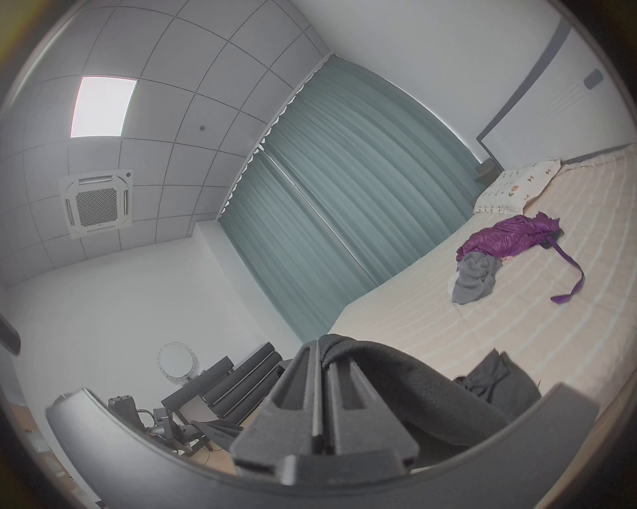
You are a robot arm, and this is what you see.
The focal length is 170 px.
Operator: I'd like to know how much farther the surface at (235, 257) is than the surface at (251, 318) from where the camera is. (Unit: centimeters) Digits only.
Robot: 42
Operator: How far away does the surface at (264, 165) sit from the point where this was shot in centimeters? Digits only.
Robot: 227
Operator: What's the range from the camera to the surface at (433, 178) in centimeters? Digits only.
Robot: 142
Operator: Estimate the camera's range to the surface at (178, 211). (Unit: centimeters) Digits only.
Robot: 219
